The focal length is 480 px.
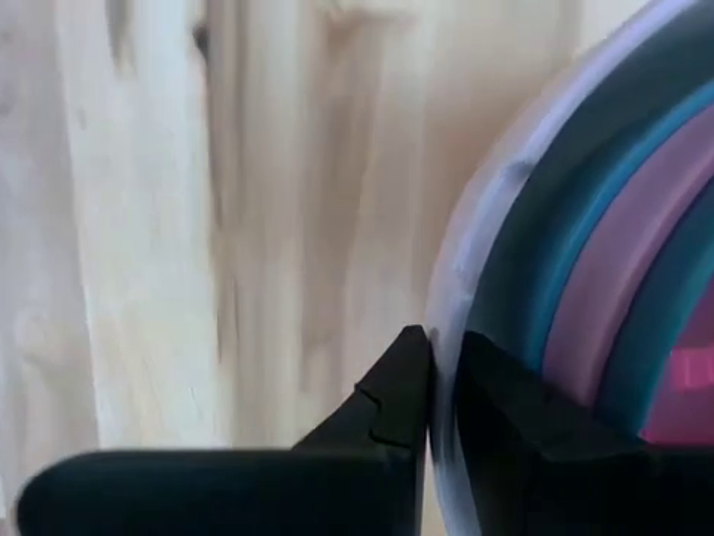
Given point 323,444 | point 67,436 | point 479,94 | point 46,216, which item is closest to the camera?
point 323,444

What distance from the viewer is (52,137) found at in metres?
0.188

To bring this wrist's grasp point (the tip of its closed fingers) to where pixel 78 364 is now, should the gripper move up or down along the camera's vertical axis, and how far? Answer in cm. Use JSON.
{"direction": "down", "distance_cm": 2.1}

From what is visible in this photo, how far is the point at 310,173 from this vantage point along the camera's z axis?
0.186 metres

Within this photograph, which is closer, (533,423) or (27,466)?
(533,423)

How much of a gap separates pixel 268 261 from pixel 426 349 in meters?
0.117

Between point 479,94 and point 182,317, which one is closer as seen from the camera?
point 479,94

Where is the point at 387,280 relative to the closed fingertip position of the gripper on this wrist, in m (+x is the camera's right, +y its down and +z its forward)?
(-0.007, -0.014, 0.087)

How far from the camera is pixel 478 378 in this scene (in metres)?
0.079

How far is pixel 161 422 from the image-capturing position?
0.217m

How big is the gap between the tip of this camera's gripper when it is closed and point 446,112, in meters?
0.104

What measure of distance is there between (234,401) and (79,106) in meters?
0.129

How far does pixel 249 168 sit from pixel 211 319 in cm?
6.3

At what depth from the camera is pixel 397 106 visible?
17.8 centimetres

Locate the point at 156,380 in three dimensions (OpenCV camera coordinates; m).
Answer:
(-0.084, 0.048, 0.212)

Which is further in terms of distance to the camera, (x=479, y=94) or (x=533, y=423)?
(x=479, y=94)

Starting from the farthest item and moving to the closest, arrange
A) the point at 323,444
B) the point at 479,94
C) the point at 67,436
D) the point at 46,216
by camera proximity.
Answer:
the point at 67,436
the point at 46,216
the point at 479,94
the point at 323,444

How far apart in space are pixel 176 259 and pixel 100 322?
1.69 inches

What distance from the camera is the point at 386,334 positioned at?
20.1 centimetres

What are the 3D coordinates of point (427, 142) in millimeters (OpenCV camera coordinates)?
(27, -47, 181)

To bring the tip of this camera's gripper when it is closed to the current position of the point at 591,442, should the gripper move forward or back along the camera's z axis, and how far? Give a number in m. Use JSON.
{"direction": "back", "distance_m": 0.051}

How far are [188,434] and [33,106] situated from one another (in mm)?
142

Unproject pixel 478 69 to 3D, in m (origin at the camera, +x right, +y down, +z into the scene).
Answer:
(0.044, -0.072, 0.173)

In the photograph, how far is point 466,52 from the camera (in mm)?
172

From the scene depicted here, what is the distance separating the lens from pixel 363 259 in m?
0.194

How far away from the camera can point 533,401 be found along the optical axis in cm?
6.9

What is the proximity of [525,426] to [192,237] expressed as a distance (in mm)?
162
